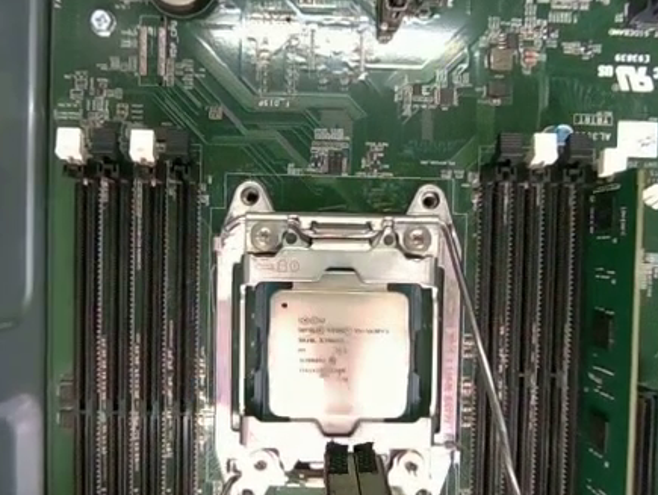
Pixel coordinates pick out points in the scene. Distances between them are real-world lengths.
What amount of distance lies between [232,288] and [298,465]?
0.195ft

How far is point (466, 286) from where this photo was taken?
190 mm

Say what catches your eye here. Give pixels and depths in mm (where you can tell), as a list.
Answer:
- cpu (338, 351): 182 mm
- wire lever (489, 382)
- socket (245, 348): 187 mm

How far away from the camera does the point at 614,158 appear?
0.569 feet

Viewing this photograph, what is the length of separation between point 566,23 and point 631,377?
0.11 metres

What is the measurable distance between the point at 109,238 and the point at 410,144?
0.323ft

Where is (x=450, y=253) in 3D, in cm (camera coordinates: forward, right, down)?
(18.5, 3.7, 0.2)

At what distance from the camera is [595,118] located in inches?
7.66

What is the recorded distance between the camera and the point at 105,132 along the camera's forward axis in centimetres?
16.9

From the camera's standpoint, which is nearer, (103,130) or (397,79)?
(103,130)

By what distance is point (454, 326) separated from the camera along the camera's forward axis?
0.19 metres

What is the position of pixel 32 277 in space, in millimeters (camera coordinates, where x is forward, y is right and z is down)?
(180, -90, 9)

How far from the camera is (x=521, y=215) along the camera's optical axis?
189mm

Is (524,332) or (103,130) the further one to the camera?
(524,332)

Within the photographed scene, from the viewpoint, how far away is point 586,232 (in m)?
0.19

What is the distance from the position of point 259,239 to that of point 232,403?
0.05 m

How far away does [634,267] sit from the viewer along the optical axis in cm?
16.2
